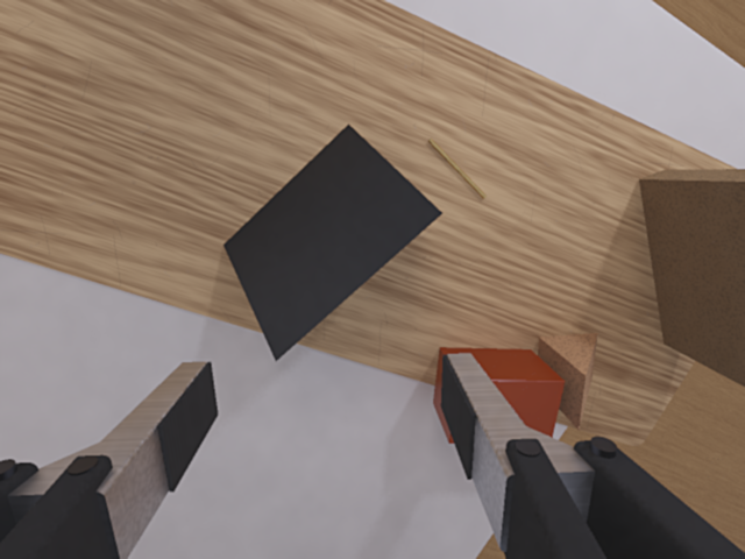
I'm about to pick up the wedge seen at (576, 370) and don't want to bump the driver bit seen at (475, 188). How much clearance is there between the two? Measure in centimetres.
13
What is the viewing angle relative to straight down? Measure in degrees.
16
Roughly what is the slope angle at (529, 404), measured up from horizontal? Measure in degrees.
0
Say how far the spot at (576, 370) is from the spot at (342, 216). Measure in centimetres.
19
